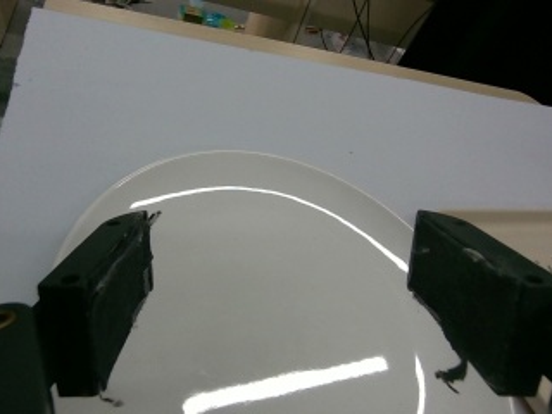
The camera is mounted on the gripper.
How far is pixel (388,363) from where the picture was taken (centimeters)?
18 centimeters, roughly.

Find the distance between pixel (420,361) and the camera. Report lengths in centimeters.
I'd say 19 centimeters.

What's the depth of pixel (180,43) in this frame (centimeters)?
It's 37 centimeters away.

